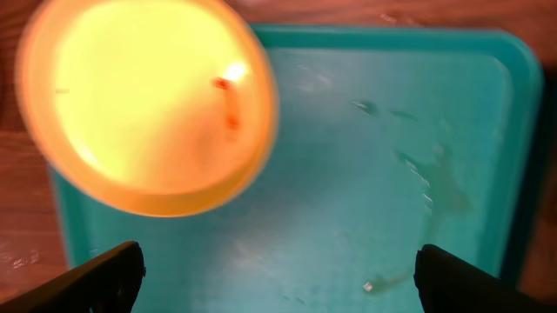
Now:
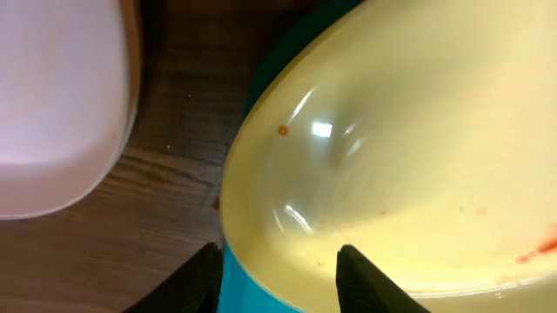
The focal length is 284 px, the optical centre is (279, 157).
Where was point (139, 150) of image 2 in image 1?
[5, 132]
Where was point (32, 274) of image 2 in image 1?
out of view
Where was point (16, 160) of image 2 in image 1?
out of view
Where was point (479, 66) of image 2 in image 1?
[142, 53]
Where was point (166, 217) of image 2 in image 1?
[27, 178]
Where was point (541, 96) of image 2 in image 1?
[175, 61]
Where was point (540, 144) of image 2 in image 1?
[190, 83]
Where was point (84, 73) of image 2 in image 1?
out of view
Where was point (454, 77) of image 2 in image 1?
[135, 60]
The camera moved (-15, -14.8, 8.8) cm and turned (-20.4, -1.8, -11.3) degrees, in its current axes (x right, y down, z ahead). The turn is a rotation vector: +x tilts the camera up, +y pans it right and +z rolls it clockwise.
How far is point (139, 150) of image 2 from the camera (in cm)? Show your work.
Match in image 1: (5, 132)
Lens distortion: small
With the camera's turn undone = (5, 132) rotated by (20.4, 1.8, 11.3) degrees = (7, -36)
Disparity in y = -36 - 150 = -186 px
Pixels from centre = -36 - 157 = -193 px
Depth = (focal length · move down - pixels from centre · move ahead) / disparity = (284 · (-14.8) - (-193) · 8.8) / (-186) = (-4203.2 - (-1698.4)) / (-186) = -2504.8 / (-186) = 13.5 cm
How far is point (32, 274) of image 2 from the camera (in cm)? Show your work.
Match in image 1: out of view, so can't triangulate
Depth ≈ 19.9 cm
